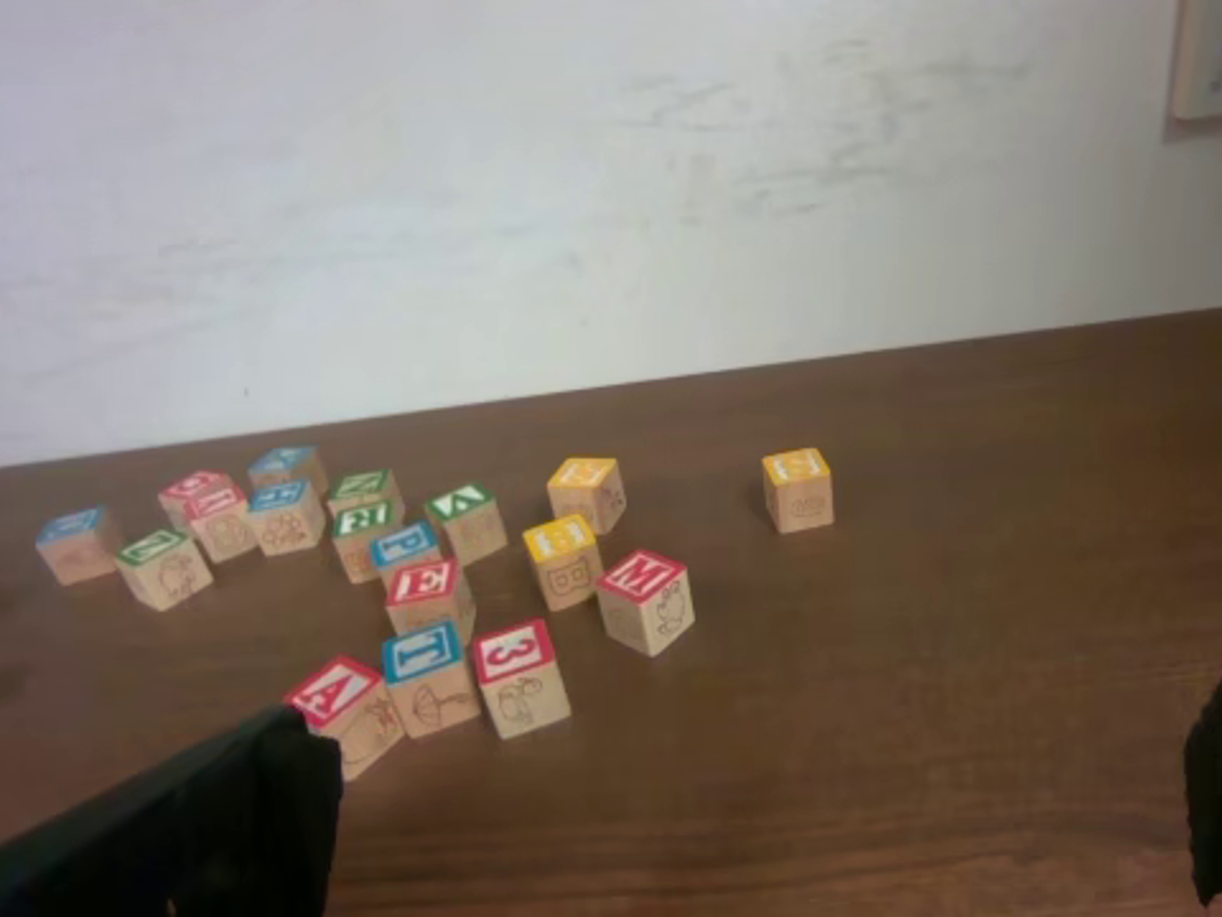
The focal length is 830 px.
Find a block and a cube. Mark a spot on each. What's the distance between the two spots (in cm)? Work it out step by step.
Block: at (515, 666), depth ≈ 32.6 cm
Cube: at (431, 686), depth ≈ 32.9 cm
Gap across the image ≈ 3.6 cm
Depth gap = 32.9 - 32.6 = 0.3 cm
Distance = √(gap across the image² + depth gap²) = √(3.6² + 0.3²) = 3.6 cm
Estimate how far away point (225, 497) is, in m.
0.484
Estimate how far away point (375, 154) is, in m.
0.544
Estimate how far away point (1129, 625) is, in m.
0.346
